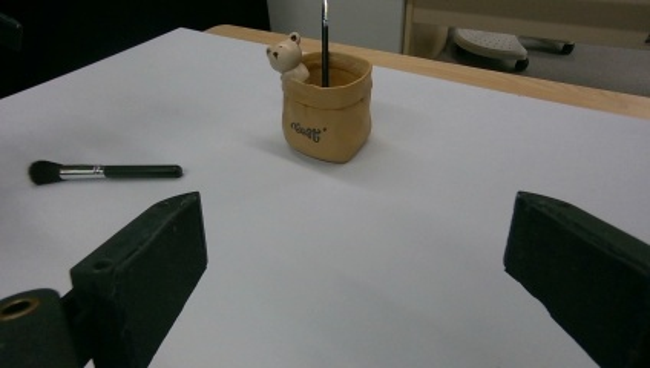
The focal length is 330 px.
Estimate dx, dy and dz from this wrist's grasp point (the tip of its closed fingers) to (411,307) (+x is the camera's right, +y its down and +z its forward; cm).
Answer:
(4.5, 6.7, 9.0)

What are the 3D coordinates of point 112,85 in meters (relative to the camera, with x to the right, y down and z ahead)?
(-0.300, -0.142, 0.470)

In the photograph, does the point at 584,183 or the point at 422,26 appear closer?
the point at 584,183

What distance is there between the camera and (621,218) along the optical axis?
0.785ft

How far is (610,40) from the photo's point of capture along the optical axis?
3.625 feet

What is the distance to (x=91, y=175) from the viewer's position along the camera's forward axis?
1.034 ft

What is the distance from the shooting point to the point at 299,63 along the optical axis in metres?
0.271

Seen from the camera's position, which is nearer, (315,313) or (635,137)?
(315,313)

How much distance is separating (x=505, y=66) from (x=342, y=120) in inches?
69.75

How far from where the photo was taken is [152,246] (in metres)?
0.069

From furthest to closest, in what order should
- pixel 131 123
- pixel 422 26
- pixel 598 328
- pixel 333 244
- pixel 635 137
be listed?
pixel 422 26, pixel 131 123, pixel 635 137, pixel 333 244, pixel 598 328

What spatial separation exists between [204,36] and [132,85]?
19.0 centimetres

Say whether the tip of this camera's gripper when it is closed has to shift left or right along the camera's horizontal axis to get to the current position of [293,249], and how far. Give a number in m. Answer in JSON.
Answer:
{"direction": "left", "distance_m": 0.031}

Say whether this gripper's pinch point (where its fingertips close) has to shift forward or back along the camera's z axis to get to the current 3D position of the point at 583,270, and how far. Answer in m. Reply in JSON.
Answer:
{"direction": "back", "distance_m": 0.042}

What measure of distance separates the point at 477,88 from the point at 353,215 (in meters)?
0.246

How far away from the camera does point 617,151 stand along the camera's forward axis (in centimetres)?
29.4

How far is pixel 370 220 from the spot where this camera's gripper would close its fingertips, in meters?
0.147

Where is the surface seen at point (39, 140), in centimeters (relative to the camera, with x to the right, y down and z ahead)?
(-32.4, -5.1, 37.6)

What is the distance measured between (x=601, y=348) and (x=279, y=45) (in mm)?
258

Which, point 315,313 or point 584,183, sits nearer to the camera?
point 315,313

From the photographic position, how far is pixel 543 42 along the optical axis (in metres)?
1.791

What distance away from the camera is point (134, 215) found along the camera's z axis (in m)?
0.278

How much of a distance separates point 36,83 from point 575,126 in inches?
49.21

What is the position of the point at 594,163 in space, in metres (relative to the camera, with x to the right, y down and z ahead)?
(0.233, -0.019, 0.284)

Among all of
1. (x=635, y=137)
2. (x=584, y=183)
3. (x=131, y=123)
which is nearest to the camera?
(x=584, y=183)

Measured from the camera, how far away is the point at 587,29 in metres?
1.129
